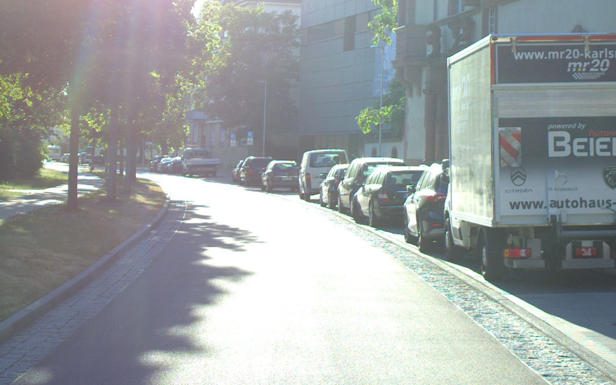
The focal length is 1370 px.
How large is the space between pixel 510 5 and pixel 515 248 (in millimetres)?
28772

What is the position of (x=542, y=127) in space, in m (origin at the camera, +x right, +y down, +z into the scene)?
(2.79, -0.77, 16.33)

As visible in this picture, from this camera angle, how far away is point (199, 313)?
45.0 ft

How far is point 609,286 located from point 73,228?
11.2 m

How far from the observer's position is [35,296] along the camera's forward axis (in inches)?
558

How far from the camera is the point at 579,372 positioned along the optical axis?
34.4ft

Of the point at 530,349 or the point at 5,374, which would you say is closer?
the point at 5,374

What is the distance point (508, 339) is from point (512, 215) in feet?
14.2

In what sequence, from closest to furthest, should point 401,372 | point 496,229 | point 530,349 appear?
1. point 401,372
2. point 530,349
3. point 496,229

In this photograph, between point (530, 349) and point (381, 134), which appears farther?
point (381, 134)

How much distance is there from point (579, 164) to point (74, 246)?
8.14 meters

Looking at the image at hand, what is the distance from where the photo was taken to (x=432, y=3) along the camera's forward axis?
54.1 m

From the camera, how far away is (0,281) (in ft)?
49.4

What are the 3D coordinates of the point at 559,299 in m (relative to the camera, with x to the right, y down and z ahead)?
(2.87, 1.21, 15.62)

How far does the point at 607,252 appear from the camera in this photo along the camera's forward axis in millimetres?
16549

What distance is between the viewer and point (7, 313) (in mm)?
12863

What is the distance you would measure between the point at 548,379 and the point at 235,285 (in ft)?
22.8

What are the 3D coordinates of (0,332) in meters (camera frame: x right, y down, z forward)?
(-2.66, 1.21, 11.79)

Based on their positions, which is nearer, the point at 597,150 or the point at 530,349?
the point at 530,349

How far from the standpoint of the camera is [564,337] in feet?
40.8

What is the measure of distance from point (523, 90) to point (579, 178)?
4.07ft

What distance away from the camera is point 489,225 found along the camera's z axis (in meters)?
20.0

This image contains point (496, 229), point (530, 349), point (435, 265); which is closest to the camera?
point (530, 349)
